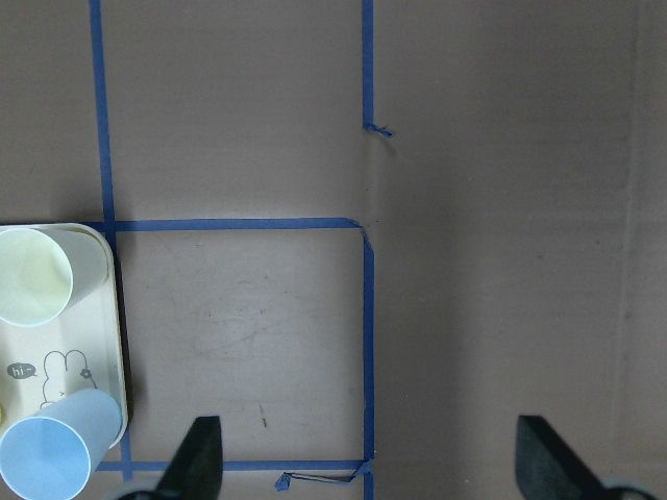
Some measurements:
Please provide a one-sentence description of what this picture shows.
The picture shows a brownish-grey surface marked with strips of blue tape, with a white tray at the left holding a pale green cup and a blue cup, and part of a gripper at the bottom.
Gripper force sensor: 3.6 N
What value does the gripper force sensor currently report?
The gripper force sensor reports 3.6 N.
From the camera, how far is the pale green cup at (x=36, y=277)? Reply in plain English.
The image puts the pale green cup at (x=36, y=277) at a depth of 455 mm.
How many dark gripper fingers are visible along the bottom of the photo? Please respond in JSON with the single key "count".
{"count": 2}
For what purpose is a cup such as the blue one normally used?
It is normally used for holding and drinking beverages.
what depth is the blue cup at (x=58, y=454) at
Reply in plain English.
From the viewpoint of this photo, the blue cup at (x=58, y=454) is 438 mm away.
